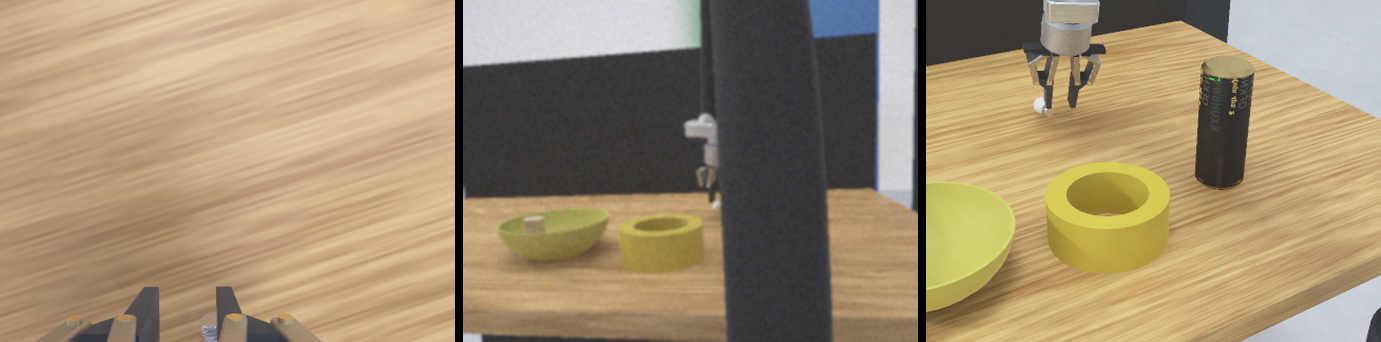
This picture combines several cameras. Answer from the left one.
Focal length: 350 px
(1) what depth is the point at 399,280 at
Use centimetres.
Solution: 18.8 centimetres
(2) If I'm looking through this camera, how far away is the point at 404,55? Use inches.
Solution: 6.6 inches
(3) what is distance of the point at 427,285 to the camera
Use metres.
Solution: 0.191 metres
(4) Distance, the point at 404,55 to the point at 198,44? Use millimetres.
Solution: 95 millimetres
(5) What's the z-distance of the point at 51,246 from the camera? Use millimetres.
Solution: 157 millimetres
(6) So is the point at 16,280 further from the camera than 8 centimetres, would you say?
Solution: yes
